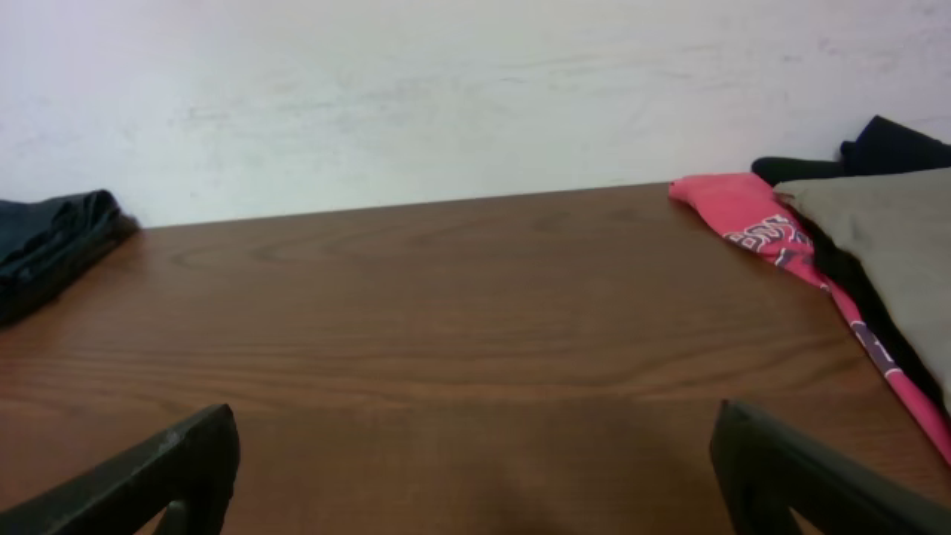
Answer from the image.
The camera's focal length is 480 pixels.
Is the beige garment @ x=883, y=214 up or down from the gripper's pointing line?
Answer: Down.
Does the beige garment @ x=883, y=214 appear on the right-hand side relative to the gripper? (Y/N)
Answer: Y.
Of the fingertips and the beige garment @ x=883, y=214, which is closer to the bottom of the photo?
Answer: The fingertips.
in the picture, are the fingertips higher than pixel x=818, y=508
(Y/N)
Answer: Y.
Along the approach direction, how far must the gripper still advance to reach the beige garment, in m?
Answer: 0.30 m.
